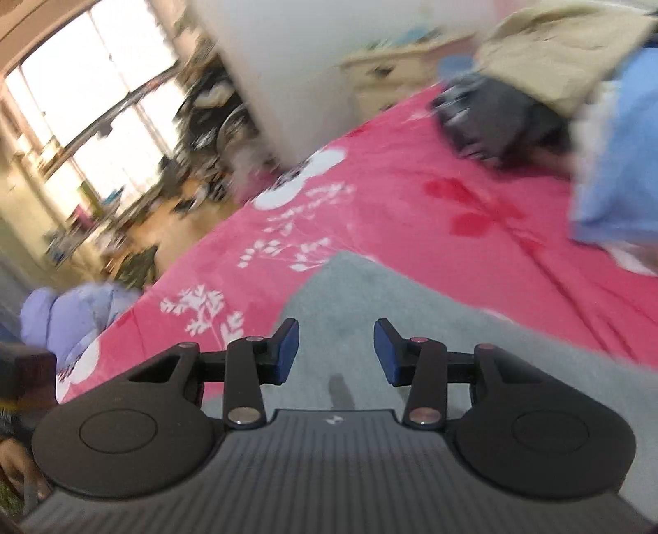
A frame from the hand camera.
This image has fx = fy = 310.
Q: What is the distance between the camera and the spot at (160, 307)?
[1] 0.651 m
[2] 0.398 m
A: 2
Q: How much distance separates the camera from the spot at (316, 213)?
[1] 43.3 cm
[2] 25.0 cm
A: 1
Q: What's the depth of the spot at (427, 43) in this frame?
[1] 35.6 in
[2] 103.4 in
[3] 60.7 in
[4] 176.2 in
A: 1
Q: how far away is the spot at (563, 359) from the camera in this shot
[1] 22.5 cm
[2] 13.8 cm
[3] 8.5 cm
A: 2
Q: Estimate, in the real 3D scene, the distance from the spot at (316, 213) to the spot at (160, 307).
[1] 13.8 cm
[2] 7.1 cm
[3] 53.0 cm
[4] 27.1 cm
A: 4
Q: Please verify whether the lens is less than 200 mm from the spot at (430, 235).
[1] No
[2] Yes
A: 1
